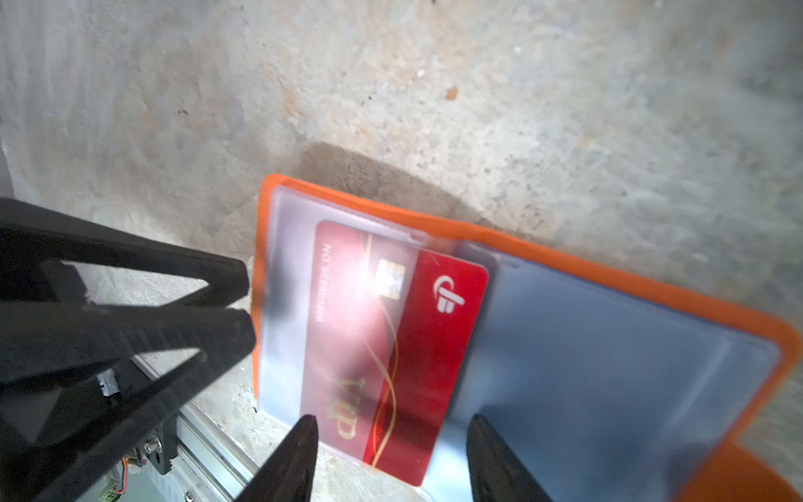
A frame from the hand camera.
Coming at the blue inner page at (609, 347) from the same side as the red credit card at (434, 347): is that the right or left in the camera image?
Left.
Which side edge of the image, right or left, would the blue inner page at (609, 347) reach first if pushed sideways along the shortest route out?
Right.
